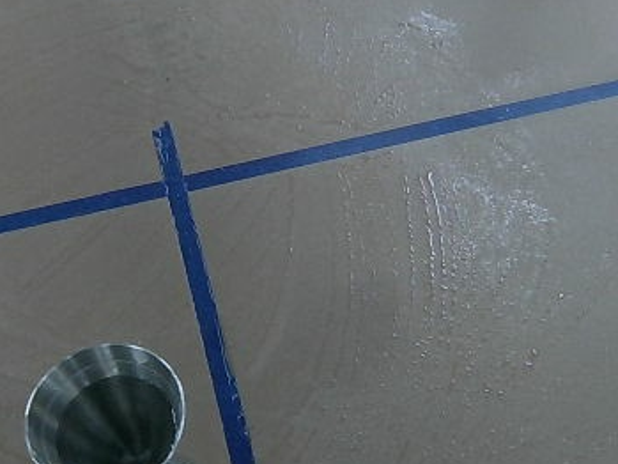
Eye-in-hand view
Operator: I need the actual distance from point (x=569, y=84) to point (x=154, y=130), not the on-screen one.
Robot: about 23.1 centimeters
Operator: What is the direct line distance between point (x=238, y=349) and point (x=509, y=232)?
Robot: about 14.8 centimeters
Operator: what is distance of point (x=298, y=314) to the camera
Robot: about 39.1 centimeters
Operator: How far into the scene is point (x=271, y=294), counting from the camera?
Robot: about 39.7 centimeters
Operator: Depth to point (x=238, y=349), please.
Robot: about 38.2 centimeters
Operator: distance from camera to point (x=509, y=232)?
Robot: about 41.5 centimeters
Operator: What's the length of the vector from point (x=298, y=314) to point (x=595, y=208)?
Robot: about 16.4 centimeters
